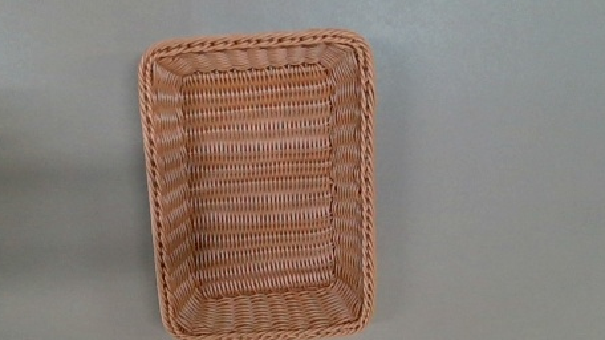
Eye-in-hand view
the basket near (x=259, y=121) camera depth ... 59.6 cm
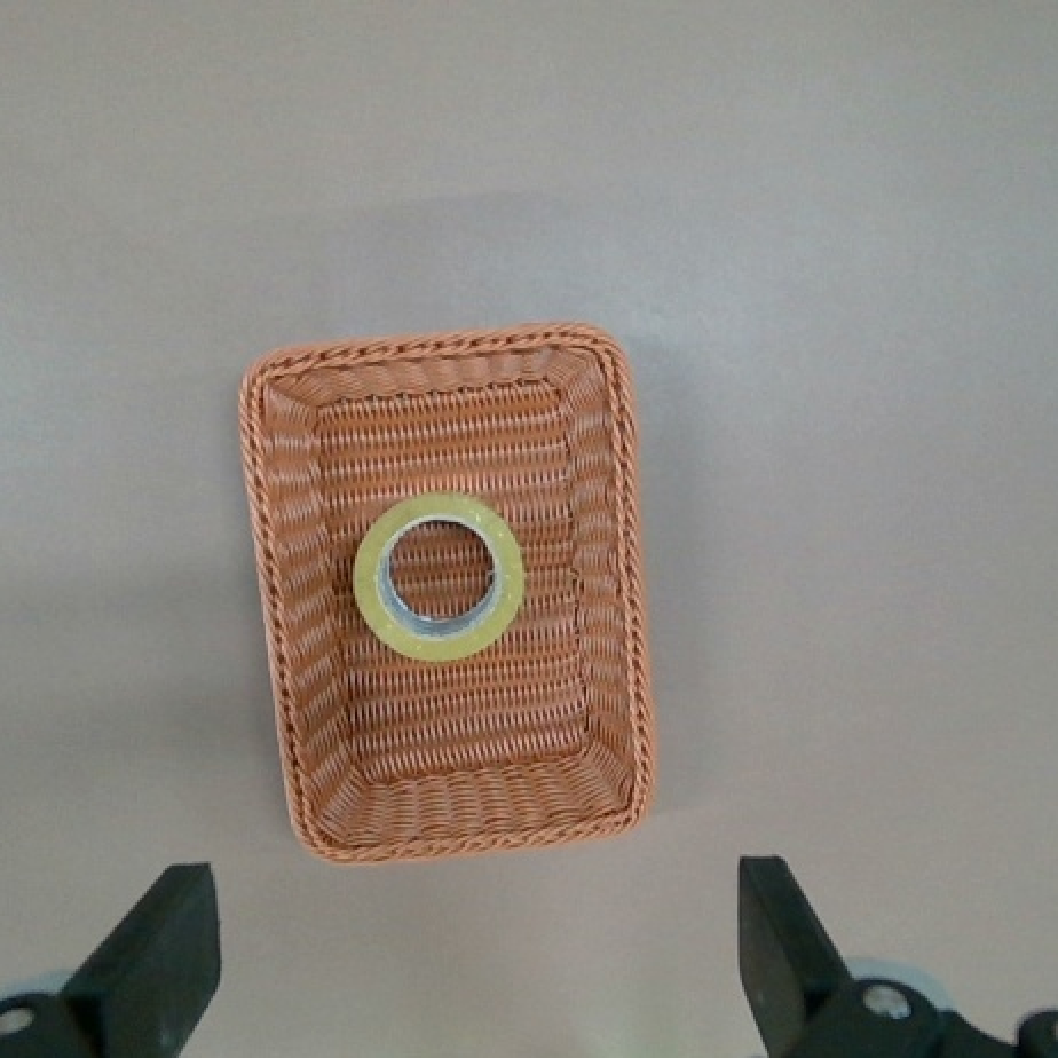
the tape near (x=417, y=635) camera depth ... 58.3 cm
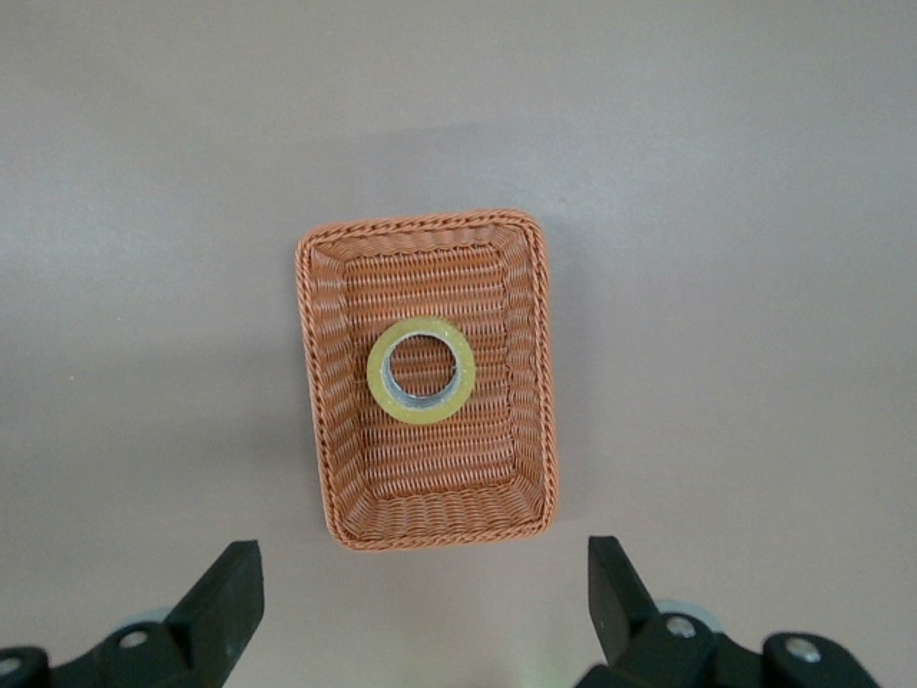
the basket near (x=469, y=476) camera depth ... 63.9 cm
